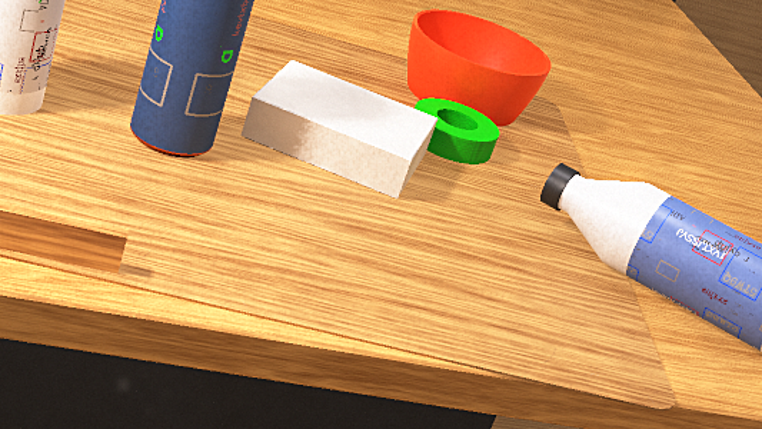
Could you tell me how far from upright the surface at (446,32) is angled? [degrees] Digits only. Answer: 11
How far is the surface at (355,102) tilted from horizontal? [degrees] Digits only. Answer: 0
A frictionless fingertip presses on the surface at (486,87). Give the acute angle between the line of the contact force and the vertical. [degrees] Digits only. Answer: 80
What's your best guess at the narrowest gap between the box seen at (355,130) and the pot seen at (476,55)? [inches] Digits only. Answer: 3.1
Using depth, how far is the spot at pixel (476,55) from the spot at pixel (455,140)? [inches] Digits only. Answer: 7.0
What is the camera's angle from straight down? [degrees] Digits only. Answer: 64
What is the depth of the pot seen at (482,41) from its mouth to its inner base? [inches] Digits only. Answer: 1.8
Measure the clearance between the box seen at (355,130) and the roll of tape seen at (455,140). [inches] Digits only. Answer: 0.4
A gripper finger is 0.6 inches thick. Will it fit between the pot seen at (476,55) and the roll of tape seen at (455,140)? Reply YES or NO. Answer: NO
